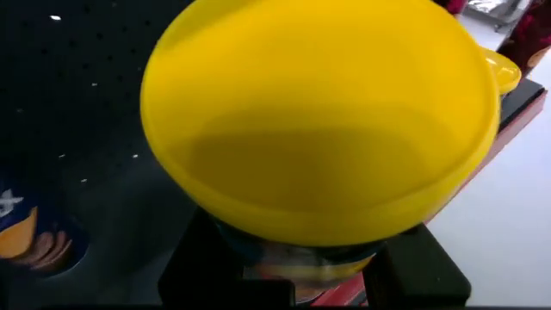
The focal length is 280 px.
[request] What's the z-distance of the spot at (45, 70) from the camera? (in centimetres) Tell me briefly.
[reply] That's 29.1 centimeters.
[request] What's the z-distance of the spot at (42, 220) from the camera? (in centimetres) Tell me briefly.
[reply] That's 26.9 centimeters.
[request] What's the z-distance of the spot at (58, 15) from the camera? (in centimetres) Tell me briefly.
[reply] That's 27.2 centimeters.
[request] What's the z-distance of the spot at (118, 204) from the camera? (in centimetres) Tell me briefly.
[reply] That's 36.8 centimeters.
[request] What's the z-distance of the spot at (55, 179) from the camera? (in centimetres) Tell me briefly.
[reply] That's 35.7 centimeters.
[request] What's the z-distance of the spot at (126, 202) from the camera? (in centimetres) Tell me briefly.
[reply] That's 37.0 centimeters.
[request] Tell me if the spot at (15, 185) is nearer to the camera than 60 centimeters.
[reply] yes
